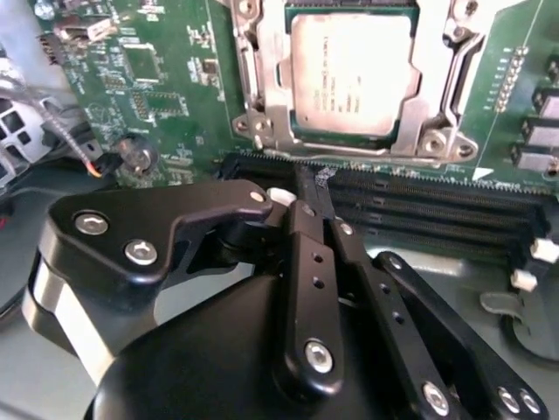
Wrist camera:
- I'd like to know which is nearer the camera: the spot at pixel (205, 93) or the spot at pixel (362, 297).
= spot at pixel (362, 297)
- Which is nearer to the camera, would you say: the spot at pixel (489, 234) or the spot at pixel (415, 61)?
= spot at pixel (415, 61)
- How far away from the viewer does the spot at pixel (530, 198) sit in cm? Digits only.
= 13.6
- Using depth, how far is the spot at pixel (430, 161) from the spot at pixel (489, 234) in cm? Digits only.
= 4.9
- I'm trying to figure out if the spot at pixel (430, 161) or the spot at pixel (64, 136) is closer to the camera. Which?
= spot at pixel (430, 161)
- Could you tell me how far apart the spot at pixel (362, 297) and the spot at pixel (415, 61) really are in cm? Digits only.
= 7.7
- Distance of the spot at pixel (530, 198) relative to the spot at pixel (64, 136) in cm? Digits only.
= 21.5
